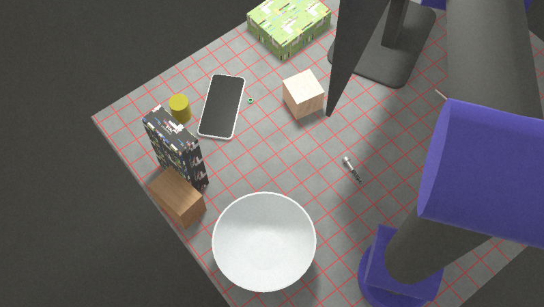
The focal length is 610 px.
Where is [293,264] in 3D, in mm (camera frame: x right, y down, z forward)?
(37, 187, 1026)

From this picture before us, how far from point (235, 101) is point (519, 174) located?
80.2 centimetres

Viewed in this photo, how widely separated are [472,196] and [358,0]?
45.1 cm

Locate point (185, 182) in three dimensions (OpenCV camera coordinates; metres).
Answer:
(-0.147, 0.049, 1.038)

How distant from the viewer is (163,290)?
1798mm

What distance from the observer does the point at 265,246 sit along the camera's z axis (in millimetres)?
1051

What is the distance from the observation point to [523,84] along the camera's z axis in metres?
0.488

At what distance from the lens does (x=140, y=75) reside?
2.143m

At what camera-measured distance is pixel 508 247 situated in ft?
3.438

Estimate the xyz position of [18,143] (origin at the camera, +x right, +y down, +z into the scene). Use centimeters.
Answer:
(-84.2, -3.4, 202.7)

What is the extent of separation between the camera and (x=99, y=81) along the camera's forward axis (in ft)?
7.003

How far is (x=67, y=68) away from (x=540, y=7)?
174.5 cm

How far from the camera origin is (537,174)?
422 millimetres

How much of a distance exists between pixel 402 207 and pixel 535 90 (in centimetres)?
60.6

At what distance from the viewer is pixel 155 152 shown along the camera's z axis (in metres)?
1.072

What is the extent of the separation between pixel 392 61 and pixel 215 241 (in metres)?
0.513

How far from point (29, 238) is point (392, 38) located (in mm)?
1290

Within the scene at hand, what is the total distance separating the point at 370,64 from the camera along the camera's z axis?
1211 millimetres

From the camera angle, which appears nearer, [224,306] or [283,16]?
[283,16]
